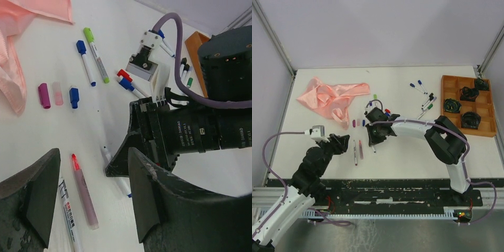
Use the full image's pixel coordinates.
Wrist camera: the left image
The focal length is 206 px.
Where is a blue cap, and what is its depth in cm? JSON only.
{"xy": [73, 97], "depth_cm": 33.9}
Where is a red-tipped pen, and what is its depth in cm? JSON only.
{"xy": [83, 191], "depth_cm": 28.0}
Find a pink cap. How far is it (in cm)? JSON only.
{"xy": [58, 94], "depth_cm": 33.1}
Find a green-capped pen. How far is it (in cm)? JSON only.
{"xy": [96, 56], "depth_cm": 41.9}
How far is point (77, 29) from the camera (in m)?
0.44
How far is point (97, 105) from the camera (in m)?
0.37
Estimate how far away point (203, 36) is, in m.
0.66
